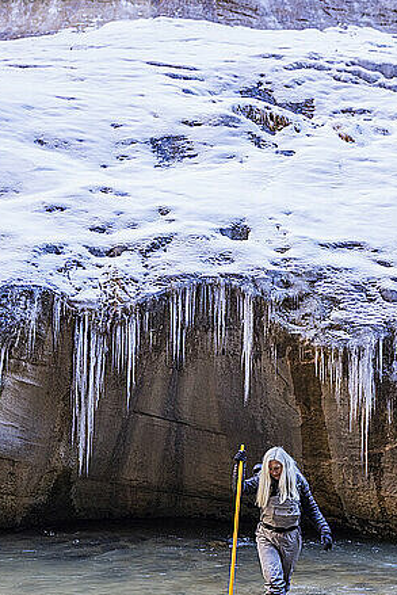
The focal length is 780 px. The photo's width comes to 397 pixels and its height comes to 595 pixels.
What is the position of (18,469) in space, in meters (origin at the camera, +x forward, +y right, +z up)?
(8.11, -1.89, -1.80)

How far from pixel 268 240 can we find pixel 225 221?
56cm

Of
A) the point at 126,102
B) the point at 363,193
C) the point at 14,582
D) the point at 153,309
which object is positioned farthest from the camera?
the point at 126,102

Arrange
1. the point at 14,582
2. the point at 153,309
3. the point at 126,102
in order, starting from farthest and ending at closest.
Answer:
the point at 126,102 → the point at 153,309 → the point at 14,582

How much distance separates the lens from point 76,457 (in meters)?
8.18

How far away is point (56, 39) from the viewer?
15.7m

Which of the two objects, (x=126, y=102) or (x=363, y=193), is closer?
(x=363, y=193)

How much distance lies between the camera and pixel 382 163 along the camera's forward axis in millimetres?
10505

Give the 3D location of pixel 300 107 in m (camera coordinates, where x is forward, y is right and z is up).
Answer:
(12.45, 1.61, 3.00)

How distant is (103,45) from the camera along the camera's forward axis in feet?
48.3

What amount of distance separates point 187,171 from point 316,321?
11.4ft

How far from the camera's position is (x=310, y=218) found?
29.6 feet

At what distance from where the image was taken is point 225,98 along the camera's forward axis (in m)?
12.4

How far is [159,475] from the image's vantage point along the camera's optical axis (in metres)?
8.48

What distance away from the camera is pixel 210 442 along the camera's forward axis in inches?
324

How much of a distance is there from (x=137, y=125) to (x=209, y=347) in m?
4.71

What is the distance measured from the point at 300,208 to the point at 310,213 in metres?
0.17

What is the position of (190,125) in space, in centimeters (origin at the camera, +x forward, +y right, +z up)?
(1142, -12, 249)

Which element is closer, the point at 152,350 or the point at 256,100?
the point at 152,350

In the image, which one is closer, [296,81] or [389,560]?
[389,560]

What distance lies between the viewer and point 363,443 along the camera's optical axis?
7.68m

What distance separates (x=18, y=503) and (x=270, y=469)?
368 centimetres

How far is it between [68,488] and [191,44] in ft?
31.0
